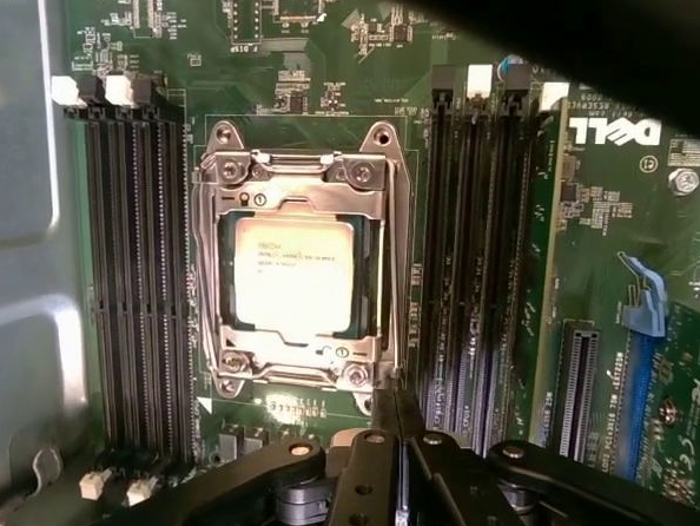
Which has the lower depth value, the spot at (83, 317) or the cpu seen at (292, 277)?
The cpu seen at (292, 277), I think.
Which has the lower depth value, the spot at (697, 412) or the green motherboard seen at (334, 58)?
The spot at (697, 412), I think.
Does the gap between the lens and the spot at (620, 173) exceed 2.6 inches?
Yep
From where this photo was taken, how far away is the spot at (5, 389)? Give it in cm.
The depth is 16.2 centimetres.
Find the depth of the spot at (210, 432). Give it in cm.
Depth: 18.4 centimetres.
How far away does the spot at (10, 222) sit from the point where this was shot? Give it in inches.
Maybe 6.2 inches.
